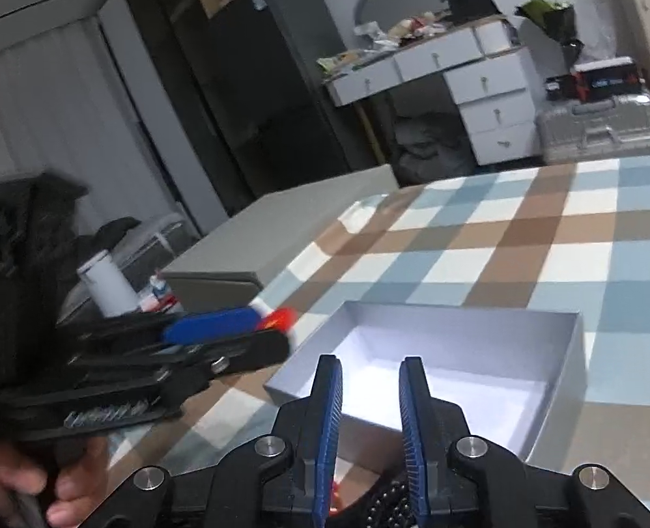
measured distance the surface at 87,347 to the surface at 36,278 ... 6cm
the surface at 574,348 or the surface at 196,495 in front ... the surface at 196,495
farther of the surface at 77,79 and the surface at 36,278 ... the surface at 77,79
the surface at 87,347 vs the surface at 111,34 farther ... the surface at 111,34
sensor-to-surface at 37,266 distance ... 14cm
